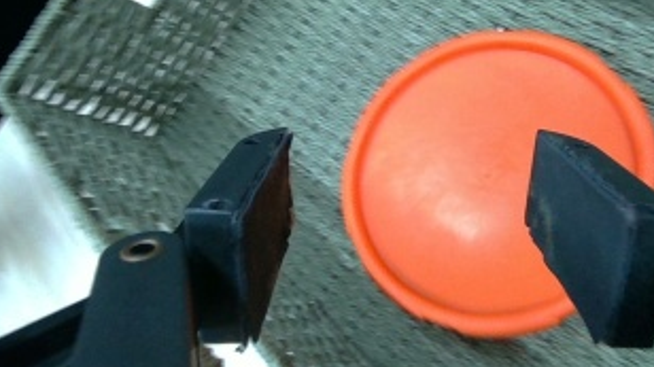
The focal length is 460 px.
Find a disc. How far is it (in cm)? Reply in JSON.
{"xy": [497, 181], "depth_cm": 22.2}
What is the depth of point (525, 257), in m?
0.21
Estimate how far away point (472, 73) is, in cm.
24.0
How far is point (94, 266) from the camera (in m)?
0.36
